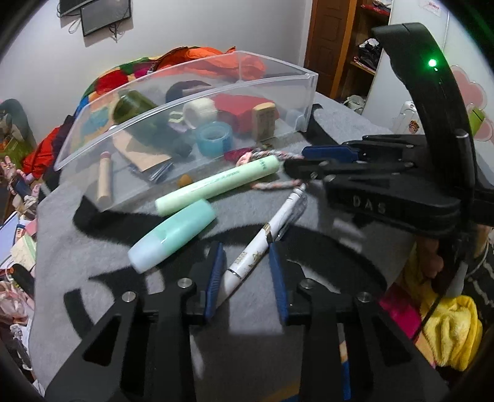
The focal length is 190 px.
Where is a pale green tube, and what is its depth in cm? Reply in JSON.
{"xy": [211, 186], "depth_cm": 14.3}
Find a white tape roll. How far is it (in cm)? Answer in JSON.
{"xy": [199, 112], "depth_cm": 13.4}
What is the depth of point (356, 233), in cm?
13.1
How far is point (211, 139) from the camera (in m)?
0.163
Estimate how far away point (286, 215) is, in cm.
13.3
